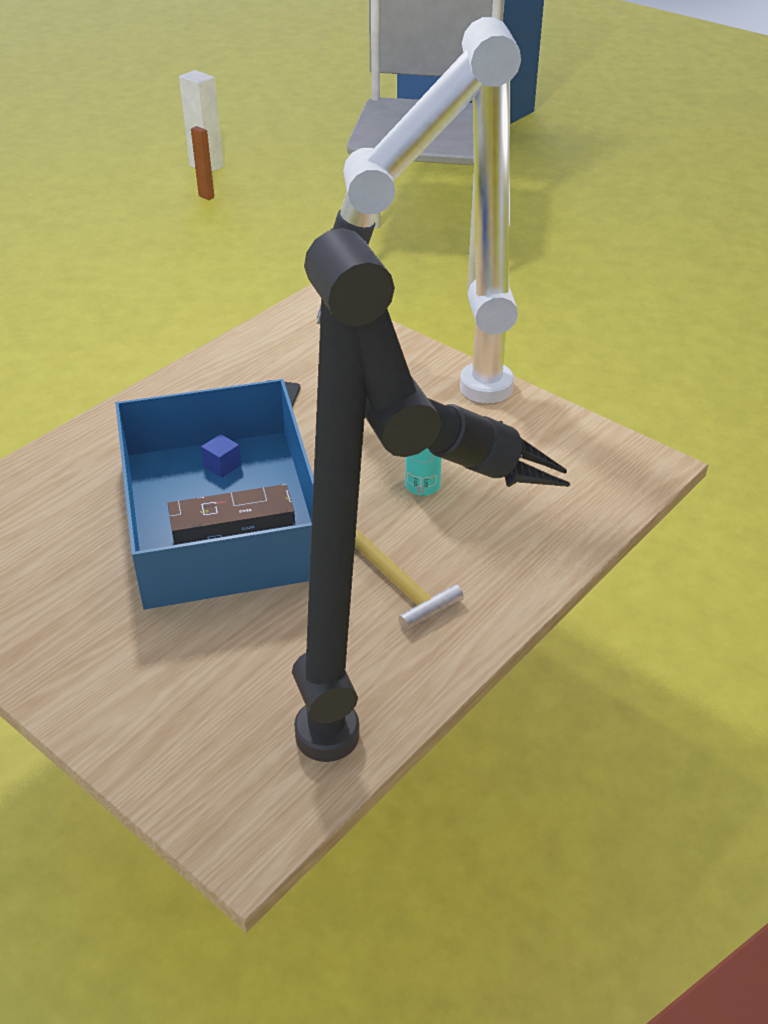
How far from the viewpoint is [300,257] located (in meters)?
3.815

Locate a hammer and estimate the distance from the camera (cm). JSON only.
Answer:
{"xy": [408, 586], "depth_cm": 175.5}

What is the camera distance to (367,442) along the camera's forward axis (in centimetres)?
206.9

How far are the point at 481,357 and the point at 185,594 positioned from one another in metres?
0.748

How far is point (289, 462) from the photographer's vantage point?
6.629 feet

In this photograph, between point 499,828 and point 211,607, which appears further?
point 499,828

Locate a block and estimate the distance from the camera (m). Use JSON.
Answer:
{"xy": [221, 455], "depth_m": 1.959}

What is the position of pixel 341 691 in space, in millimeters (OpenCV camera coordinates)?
(-55, 234, 1453)

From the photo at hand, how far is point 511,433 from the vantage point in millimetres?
1301

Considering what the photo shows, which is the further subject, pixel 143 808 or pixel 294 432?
pixel 294 432

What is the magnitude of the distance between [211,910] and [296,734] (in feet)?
2.187

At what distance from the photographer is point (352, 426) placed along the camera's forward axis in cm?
119.2

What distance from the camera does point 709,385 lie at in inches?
127.76

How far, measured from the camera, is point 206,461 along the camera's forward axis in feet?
6.539

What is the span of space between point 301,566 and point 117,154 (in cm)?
320.6

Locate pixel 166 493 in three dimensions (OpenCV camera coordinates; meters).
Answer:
(-0.382, -0.032, 1.956)

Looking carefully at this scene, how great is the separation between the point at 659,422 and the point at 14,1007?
2.152 metres

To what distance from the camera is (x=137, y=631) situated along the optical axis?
1716 mm

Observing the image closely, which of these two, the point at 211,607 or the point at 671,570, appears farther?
the point at 671,570
